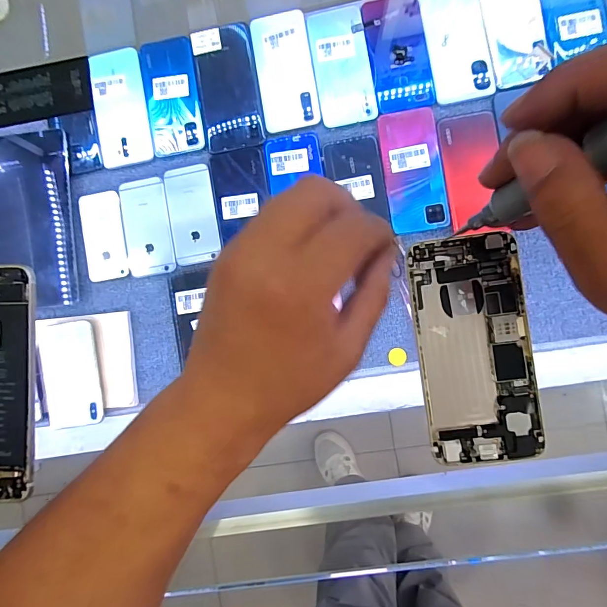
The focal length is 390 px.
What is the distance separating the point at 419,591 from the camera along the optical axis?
0.827 meters

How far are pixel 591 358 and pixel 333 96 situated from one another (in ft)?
1.565

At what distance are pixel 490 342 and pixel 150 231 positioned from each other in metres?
0.464

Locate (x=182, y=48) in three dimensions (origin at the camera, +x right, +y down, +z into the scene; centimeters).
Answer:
(-16.8, -35.2, 53.6)

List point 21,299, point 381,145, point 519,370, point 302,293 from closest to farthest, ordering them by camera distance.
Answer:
point 302,293
point 519,370
point 21,299
point 381,145

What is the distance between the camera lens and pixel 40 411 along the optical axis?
529mm

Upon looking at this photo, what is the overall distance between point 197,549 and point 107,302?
32.30 inches

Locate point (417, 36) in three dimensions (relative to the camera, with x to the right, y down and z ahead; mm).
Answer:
(149, -349, 506)

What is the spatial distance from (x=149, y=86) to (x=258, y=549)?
1083 mm

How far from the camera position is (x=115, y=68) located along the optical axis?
0.540 m

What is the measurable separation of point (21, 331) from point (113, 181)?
0.351m

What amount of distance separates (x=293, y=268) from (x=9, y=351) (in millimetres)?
223

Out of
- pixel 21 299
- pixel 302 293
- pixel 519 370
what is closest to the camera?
pixel 302 293

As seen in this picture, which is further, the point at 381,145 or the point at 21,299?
the point at 381,145

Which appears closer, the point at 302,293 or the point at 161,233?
the point at 302,293

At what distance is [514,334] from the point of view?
23.4 centimetres

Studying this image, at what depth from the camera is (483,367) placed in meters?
0.239

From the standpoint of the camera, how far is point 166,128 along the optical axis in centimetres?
53.3

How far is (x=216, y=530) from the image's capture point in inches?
10.10

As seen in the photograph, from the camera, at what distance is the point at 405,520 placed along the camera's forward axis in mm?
1058

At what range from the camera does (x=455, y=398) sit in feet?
0.781

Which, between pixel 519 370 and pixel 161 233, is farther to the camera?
pixel 161 233

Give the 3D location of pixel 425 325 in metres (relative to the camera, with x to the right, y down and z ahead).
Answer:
(0.076, 0.014, 0.240)
